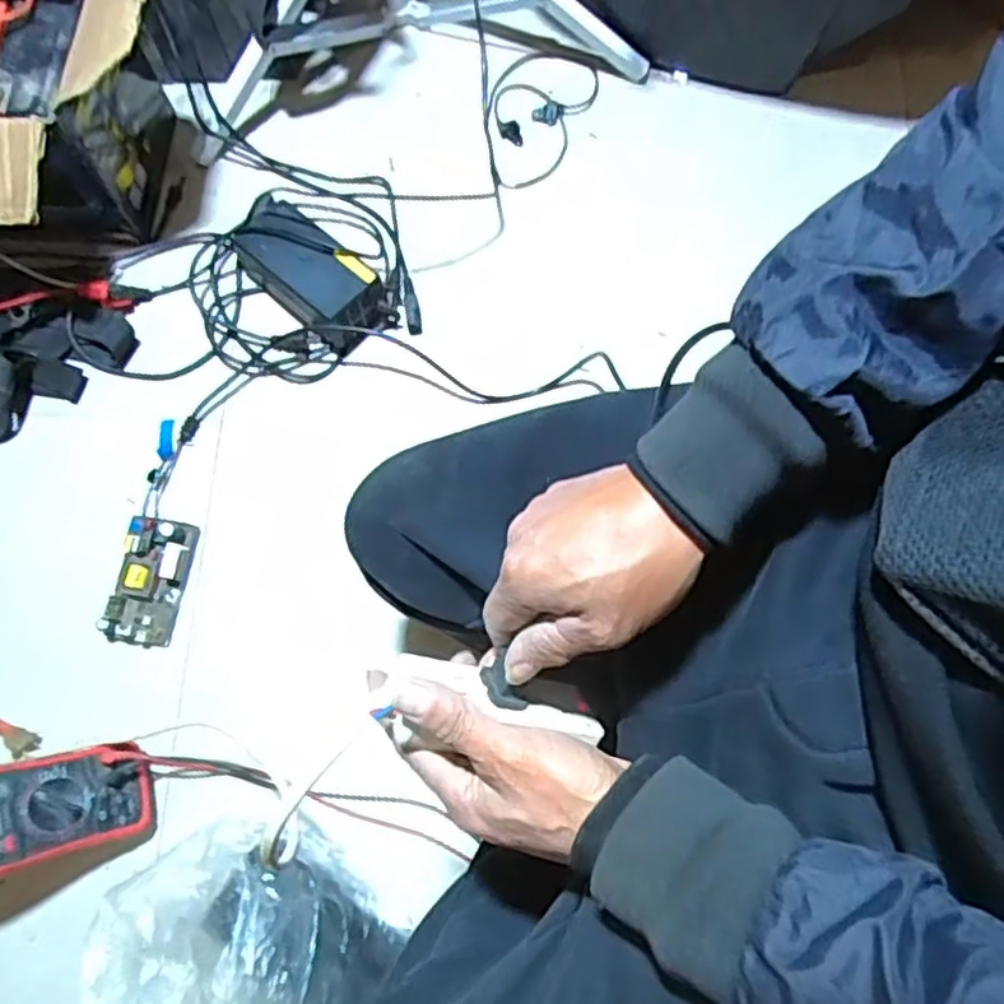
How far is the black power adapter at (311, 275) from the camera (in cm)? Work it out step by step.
Opposite edges: (252, 206), (386, 322)
Real span ≈ 19.9 cm
Apparent span = √((386 − 252)² + (322 − 206)²) = 177 px
Focal length ≈ 800 px
Depth = focal length × real span ÷ apparent span = 800 × 19.9 ÷ 177 = 89.9 cm
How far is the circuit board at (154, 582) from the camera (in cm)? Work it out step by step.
Opposite edges: (167, 519), (130, 645)
Real span ≈ 13.6 cm
Apparent span = √((167 − 130)² + (645 − 519)²) = 131 px
Depth = focal length × real span ÷ apparent span = 800 × 13.6 ÷ 131 = 83.1 cm
